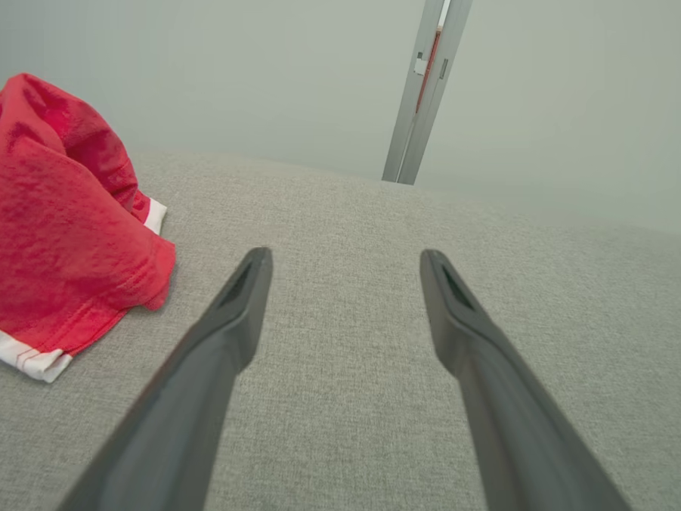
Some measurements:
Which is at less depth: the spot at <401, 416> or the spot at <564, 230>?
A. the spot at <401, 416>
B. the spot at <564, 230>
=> A
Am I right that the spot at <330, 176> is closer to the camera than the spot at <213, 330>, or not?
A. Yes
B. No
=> B
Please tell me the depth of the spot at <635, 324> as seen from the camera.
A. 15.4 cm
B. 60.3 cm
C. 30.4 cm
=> C
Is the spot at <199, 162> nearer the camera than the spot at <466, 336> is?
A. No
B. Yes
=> A
